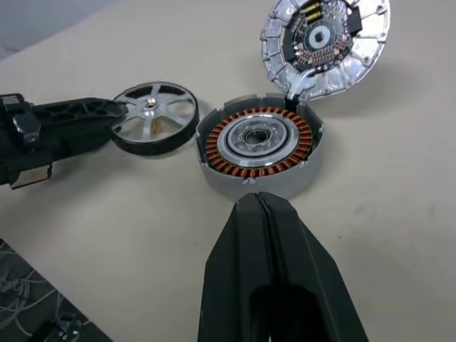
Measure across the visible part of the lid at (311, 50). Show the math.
Actual span ≈ 8.7 cm
Edge pixels: (262, 50), (382, 50)
Apparent span = 382 − 262 = 120 px
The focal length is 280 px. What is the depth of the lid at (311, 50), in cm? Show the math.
Distance = focal length × actual span ÷ apparent span = 280 × 8.7 ÷ 120 = 20.3 cm
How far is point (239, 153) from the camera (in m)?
0.195
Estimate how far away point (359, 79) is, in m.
0.190
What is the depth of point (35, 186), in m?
0.240
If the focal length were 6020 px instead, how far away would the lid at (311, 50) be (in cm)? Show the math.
Distance = focal length × actual span ÷ apparent span = 6020 × 8.7 ÷ 120 = 436.4 cm
